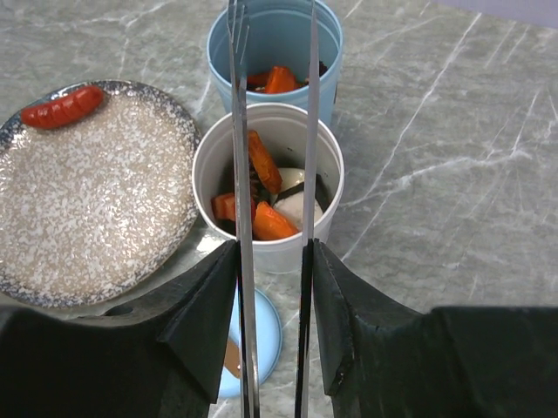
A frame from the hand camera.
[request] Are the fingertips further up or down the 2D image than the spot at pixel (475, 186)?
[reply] Down
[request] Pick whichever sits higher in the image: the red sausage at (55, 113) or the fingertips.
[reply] The red sausage at (55, 113)
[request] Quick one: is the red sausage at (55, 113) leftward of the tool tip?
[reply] Yes
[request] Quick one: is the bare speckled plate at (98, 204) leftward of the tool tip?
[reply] Yes
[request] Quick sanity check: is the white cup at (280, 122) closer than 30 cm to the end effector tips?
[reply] Yes
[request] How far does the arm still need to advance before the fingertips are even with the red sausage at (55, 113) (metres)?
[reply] Approx. 0.253 m
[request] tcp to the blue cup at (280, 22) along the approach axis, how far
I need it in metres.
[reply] Approx. 0.241 m
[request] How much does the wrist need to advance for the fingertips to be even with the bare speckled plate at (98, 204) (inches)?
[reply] Approx. 6.5 in
